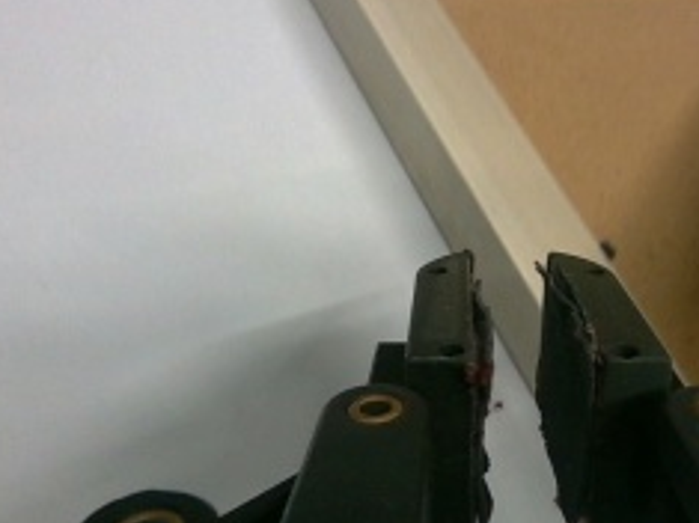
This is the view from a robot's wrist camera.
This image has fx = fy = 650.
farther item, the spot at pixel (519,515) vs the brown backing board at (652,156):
brown backing board at (652,156)
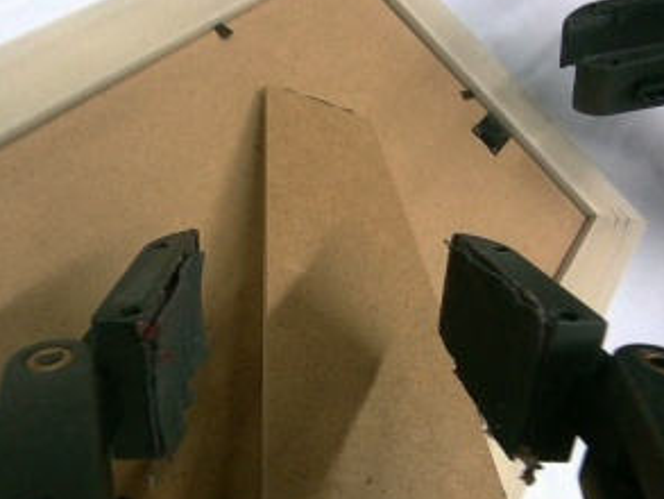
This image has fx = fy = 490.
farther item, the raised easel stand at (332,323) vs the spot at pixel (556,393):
raised easel stand at (332,323)
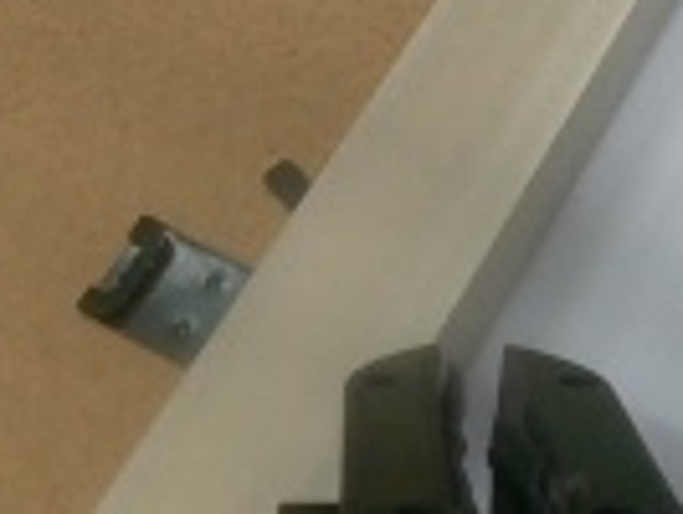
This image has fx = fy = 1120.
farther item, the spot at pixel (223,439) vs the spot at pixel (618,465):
spot at pixel (223,439)
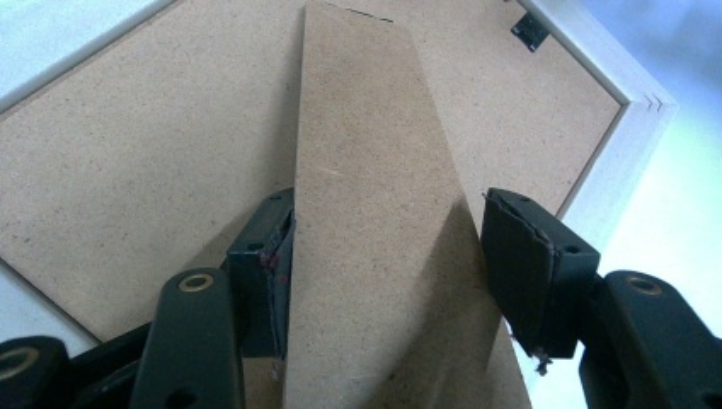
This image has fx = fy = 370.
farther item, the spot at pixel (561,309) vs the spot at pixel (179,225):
spot at pixel (179,225)
